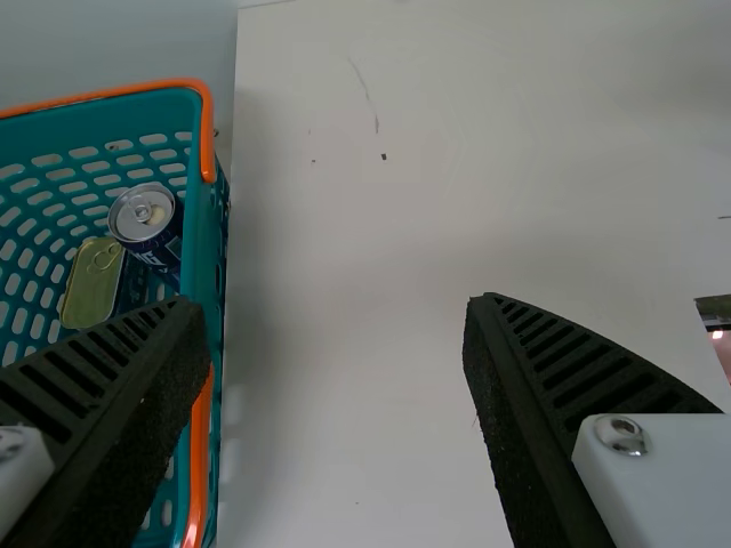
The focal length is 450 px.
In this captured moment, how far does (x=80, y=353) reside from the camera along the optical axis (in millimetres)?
91

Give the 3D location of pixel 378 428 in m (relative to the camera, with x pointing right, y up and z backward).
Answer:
(0.008, -0.099, -0.273)

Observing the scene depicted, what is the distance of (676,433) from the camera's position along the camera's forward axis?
2.62 inches

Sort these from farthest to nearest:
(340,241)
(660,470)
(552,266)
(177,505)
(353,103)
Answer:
1. (353,103)
2. (340,241)
3. (552,266)
4. (177,505)
5. (660,470)

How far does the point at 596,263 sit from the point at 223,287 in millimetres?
265

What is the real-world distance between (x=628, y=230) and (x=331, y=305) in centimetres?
21.7

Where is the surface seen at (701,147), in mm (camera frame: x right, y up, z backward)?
(258, 91, -338)

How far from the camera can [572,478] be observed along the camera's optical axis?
6.7 cm

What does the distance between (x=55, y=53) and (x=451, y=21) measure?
434mm

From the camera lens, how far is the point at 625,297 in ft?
0.963

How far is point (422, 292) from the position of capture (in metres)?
0.309

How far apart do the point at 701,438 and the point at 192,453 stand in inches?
8.36

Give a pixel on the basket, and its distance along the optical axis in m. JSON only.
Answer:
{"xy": [203, 257], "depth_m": 0.284}

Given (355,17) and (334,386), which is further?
(355,17)

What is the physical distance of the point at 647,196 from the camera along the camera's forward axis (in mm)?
325

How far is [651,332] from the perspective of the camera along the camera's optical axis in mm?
282

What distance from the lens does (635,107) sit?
1.185 feet

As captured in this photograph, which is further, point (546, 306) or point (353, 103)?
point (353, 103)
